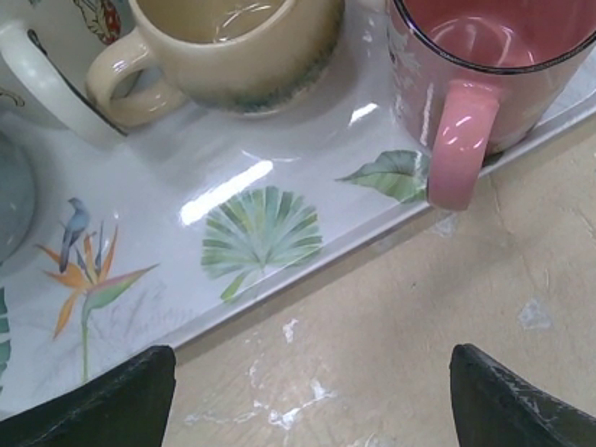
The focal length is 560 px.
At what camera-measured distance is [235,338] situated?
32.1 cm

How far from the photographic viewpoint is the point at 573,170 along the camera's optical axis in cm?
29.9

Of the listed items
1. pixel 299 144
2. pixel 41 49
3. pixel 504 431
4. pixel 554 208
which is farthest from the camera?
pixel 299 144

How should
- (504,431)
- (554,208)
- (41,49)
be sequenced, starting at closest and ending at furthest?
(504,431), (41,49), (554,208)

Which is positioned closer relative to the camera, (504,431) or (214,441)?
(504,431)

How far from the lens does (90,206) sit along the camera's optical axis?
1.140 ft

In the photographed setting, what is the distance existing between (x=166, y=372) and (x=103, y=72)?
17.6cm

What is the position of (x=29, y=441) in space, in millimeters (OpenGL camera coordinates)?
(-40, -33, -85)

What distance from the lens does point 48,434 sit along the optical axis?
0.088 meters

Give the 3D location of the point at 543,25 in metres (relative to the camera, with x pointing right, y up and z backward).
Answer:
(0.121, 0.098, -0.274)

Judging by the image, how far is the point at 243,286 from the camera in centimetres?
32.1

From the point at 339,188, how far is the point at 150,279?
0.122 metres

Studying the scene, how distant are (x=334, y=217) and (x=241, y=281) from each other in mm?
64

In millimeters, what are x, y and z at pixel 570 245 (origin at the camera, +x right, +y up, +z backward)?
(148, -12, -293)

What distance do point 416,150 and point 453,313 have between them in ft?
0.305

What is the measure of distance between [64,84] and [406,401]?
22.8 centimetres

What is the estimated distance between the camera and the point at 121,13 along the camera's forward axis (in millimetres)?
325

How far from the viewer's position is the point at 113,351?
330 millimetres

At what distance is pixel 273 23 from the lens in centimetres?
24.6

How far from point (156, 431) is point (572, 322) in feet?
0.768

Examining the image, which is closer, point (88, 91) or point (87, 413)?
point (87, 413)

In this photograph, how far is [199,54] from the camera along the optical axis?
25.1cm
